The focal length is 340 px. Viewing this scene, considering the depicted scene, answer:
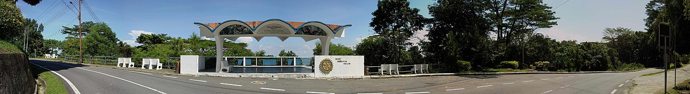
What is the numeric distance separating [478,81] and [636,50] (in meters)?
55.1

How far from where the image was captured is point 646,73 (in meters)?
27.9

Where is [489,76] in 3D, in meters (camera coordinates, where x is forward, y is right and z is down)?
(18.81, 8.09, 1.64)

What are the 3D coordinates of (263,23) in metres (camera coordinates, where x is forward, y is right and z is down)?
(17.05, -4.14, -1.17)

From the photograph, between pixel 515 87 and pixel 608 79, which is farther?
pixel 608 79

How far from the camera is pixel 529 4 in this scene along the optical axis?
35094 mm

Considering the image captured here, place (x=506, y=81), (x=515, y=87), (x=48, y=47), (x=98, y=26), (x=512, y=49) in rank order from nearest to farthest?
(x=515, y=87), (x=506, y=81), (x=512, y=49), (x=98, y=26), (x=48, y=47)

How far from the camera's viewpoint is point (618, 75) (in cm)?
2325

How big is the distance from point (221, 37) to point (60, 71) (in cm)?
856

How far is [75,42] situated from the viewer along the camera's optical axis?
2008 inches

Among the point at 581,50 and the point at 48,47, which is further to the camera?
the point at 48,47

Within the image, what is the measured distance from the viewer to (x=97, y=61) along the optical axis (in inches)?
1075

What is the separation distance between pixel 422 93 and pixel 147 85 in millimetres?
9233

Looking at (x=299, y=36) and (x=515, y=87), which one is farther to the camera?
(x=299, y=36)

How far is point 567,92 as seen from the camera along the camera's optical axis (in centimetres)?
1145

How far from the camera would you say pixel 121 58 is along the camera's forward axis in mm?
22438

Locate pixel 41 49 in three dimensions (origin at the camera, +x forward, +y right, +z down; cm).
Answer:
(6981, -6287, 48)

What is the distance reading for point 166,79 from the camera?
13.9m

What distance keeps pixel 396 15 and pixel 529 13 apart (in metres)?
17.1

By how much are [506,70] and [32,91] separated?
25.8 metres

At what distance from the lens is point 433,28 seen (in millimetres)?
28812

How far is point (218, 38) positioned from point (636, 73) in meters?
32.7

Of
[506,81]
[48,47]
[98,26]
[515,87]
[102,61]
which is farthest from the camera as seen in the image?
[48,47]
